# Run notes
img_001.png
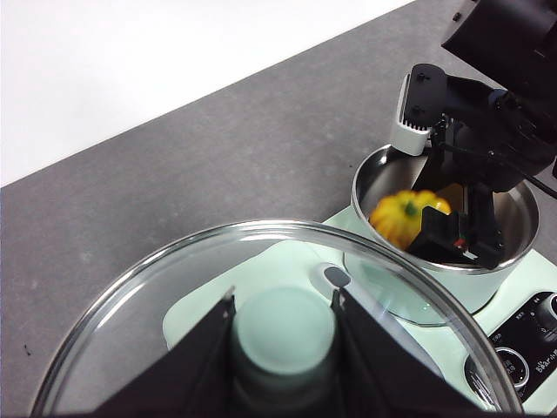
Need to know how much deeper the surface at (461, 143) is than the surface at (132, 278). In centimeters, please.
14.0cm
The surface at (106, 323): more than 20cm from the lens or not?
no
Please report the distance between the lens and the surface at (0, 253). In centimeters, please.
50.8cm
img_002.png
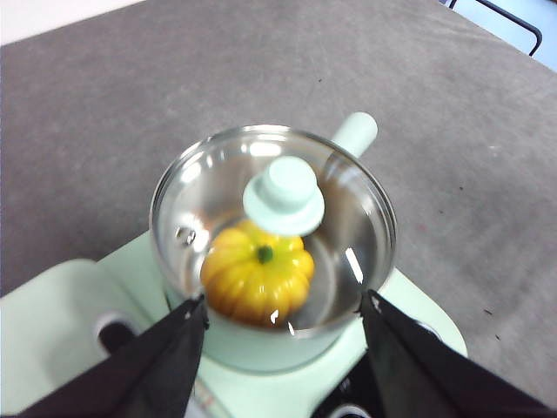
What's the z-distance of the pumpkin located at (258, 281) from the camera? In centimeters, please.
26.7cm
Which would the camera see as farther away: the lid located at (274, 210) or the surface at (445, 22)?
the surface at (445, 22)
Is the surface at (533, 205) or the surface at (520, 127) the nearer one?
the surface at (533, 205)
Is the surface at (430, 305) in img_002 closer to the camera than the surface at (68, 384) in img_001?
no
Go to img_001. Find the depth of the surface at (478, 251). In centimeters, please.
28.6cm
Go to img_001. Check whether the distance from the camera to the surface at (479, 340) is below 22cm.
yes
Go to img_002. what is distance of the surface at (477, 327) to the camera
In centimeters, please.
39.3cm
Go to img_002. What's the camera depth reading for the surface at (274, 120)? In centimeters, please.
51.1cm
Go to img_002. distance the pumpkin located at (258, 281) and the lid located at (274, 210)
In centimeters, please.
6.2cm
